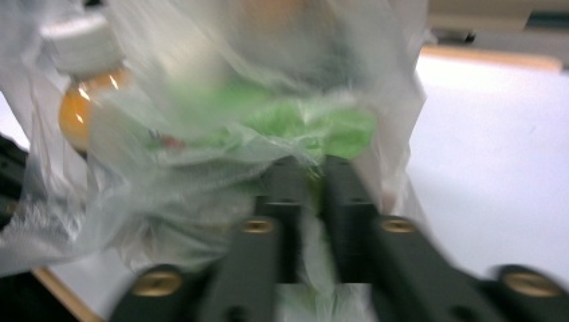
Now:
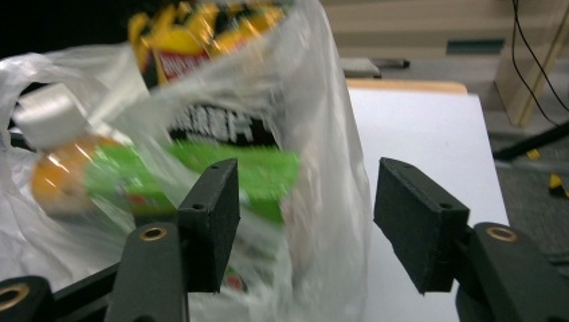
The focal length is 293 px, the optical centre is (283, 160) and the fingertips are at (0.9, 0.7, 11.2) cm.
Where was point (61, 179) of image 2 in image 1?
[90, 114]
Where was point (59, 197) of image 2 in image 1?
[88, 135]
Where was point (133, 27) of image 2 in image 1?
out of view
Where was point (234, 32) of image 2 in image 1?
out of view
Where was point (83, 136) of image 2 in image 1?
[118, 67]
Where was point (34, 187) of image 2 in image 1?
[60, 118]
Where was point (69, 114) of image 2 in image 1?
[102, 37]
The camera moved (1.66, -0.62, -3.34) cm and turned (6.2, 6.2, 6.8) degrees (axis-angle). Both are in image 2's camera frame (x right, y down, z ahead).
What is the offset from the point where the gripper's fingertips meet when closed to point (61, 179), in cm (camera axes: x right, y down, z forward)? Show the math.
Match in image 1: (90, 114)
Lens distortion: small
With the camera's turn undone = (90, 114) rotated by (-6.2, -6.2, -6.8) degrees = (40, 170)
Disparity in x = 40 - 61 = -21 px
Pixels from centre = 40 - 283 = -243 px
Depth = (focal length * move right - pixels from centre * move ahead) / disparity = (293 * 1.66 - (-243) * (-3.34)) / (-21) = (486.38 - 811.62) / (-21) = -325.24 / (-21) = 15.5 cm
Right of the camera: about -11.9 cm
Down from the camera: about 1.0 cm
Offset = (right, down, depth) - fingertips = (-11.9, 1.0, 15.5) - (0.9, 0.7, 11.2) = (-12.8, 0.3, 4.3) cm
Would closing now pinch that exact spot? no
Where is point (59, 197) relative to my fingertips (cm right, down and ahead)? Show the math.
Match in image 1: (88, 135)
Lens distortion: small
With the camera's turn undone = (88, 135) rotated by (-6.2, -6.2, -6.8) degrees = (38, 193)
Disparity in x = 38 - 59 = -21 px
Pixels from centre = 38 - 283 = -245 px
Depth = (focal length * move right - pixels from centre * move ahead) / disparity = (293 * 1.66 - (-245) * (-3.34)) / (-21) = (486.38 - 818.3) / (-21) = -331.92 / (-21) = 15.8 cm
Right of the camera = (x - centre x) * depth / focal length = (59 - 283) * 15.8 / 293 = -12.1 cm
Down from the camera = (y - centre y) * depth / focal length = (197 - 160) * 15.8 / 293 = 2.0 cm
Offset = (right, down, depth) - fingertips = (-12.1, 2.0, 15.8) - (0.9, 0.7, 11.2) = (-13.0, 1.3, 4.6) cm
Would closing now pinch that exact spot? no
